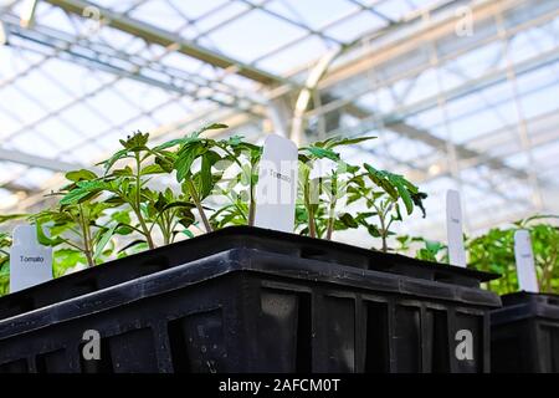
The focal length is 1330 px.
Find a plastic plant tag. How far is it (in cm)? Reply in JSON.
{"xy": [277, 184], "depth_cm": 96.1}
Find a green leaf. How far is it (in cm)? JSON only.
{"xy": [347, 142], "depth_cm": 105.7}
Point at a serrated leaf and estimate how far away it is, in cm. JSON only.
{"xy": [104, 241], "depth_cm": 104.8}
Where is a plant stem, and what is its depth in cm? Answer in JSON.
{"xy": [139, 203], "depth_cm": 103.1}
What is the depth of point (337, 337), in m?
0.910
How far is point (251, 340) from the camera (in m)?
0.856
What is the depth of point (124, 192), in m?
1.023
